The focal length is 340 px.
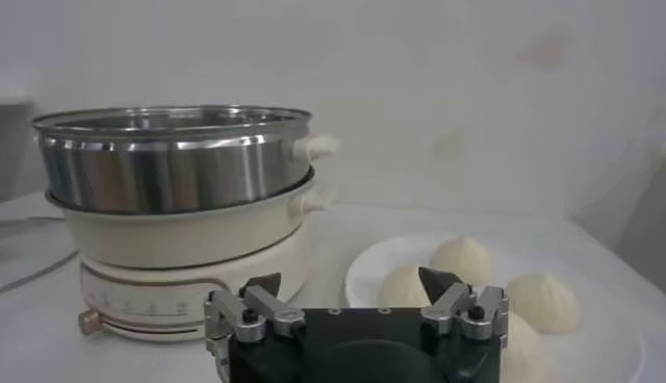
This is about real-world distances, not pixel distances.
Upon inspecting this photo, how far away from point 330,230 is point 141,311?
351 mm

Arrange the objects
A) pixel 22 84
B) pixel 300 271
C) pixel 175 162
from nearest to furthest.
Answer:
pixel 175 162 → pixel 300 271 → pixel 22 84

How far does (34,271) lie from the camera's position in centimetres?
48.1

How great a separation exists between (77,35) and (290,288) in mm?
808

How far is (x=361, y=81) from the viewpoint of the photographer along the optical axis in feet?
2.245

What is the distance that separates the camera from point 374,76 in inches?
26.61

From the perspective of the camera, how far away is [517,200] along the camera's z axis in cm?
69.7

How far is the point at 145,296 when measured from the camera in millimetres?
328

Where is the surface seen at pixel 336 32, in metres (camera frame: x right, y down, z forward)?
(0.002, -0.324, 0.672)

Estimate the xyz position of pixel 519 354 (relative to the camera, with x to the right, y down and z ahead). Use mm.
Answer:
(167, 141, 307)

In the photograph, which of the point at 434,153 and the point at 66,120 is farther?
the point at 434,153

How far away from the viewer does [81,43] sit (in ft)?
2.556

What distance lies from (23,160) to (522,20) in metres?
1.204

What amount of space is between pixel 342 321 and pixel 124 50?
868 millimetres

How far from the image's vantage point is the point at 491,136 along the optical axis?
665mm

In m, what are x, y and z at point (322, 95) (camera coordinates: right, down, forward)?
(-0.028, -0.212, 0.710)

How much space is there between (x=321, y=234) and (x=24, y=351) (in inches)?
15.86

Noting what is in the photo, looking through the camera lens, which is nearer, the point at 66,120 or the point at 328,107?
the point at 66,120

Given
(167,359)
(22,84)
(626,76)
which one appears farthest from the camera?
(22,84)

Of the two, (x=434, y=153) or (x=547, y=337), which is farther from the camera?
(x=434, y=153)

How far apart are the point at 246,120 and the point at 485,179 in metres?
0.480

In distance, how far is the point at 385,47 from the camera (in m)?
0.655

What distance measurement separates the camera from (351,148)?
0.723m
